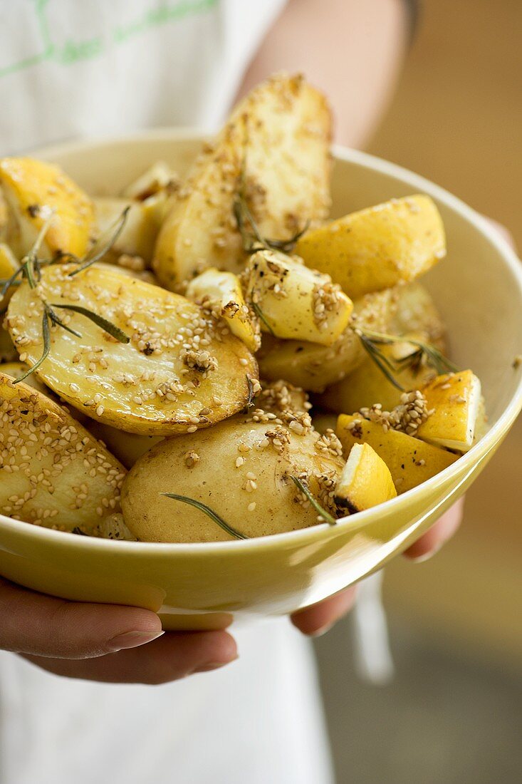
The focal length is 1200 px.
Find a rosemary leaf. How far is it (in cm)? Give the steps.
Pixel: (207, 512)
Opposite edges: (162, 492), (248, 538)
Apparent span = sqrt((248 - 162)^2 + (538 - 492)^2) = 98 px
Actual span: about 2.9 cm
Distance = focal length * actual span / apparent span = 1200 * 2.9 / 98 = 35.5 cm
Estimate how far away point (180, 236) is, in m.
0.419
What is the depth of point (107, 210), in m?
0.466
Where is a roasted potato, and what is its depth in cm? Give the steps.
Pixel: (232, 482)
Opposite edges: (122, 502), (342, 460)
Apparent span = sqrt((342 - 122)^2 + (502 - 460)^2) = 224 px
Actual span: about 6.8 cm
Distance = focal length * actual span / apparent span = 1200 * 6.8 / 224 = 36.4 cm
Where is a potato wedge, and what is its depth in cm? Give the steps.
Pixel: (140, 368)
Opposite edges: (11, 302), (248, 398)
Apparent span = sqrt((248 - 11)^2 + (398 - 302)^2) = 256 px
Actual span: about 8.1 cm
Distance = focal length * actual span / apparent span = 1200 * 8.1 / 256 = 38.0 cm
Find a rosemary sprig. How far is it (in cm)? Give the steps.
Pixel: (404, 361)
Opposite edges: (353, 331), (456, 370)
Apparent span = sqrt((456 - 353)^2 + (370 - 331)^2) = 110 px
Actual span: about 3.8 cm
Distance = focal length * actual span / apparent span = 1200 * 3.8 / 110 = 41.5 cm
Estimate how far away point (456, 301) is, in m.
0.484
